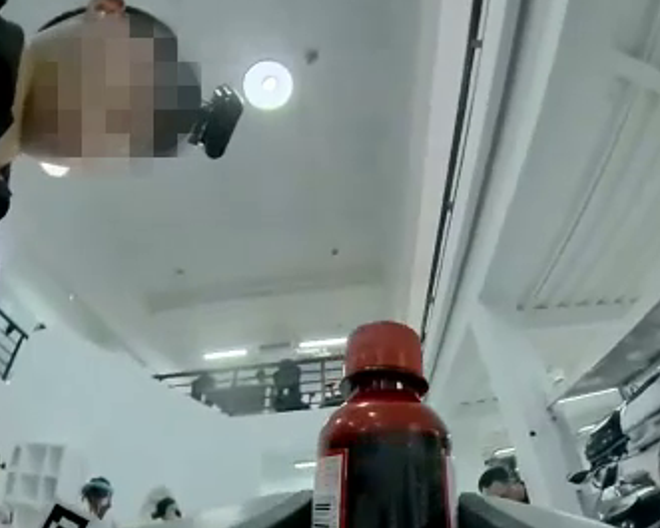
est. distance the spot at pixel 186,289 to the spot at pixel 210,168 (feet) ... 8.8
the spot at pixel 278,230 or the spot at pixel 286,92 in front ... spot at pixel 286,92
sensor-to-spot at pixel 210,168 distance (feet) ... 15.1
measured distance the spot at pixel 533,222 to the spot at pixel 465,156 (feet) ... 1.7
